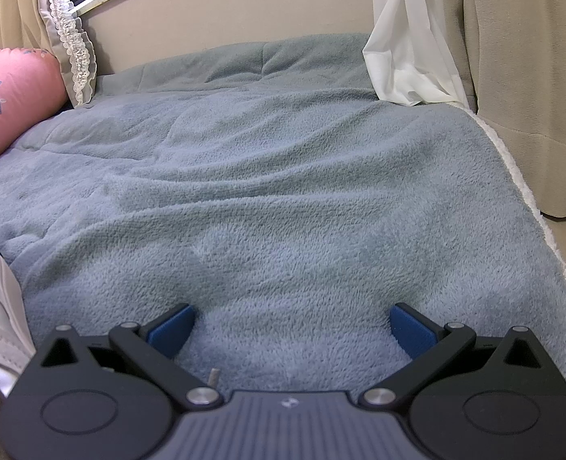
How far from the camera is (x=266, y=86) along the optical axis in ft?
1.40

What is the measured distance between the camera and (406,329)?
107 mm

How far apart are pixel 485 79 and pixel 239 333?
0.34 m

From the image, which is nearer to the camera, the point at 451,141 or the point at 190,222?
the point at 190,222

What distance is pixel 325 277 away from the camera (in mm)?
148

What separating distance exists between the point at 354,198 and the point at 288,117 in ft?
0.47

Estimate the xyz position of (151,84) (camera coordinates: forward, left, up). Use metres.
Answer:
(0.635, 0.328, 0.363)

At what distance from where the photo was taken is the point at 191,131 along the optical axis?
31.7cm

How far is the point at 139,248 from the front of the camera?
170 mm

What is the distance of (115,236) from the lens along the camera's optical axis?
0.17 meters

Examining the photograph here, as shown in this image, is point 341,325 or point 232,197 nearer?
point 341,325

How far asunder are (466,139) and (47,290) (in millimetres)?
355

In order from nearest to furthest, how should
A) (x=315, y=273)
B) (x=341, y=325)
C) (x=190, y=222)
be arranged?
(x=341, y=325), (x=315, y=273), (x=190, y=222)

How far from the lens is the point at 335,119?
11.17 inches

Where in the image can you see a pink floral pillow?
[3, 99]

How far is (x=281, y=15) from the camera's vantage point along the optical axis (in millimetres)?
501

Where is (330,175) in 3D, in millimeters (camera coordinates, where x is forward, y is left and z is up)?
(217, -35, 40)
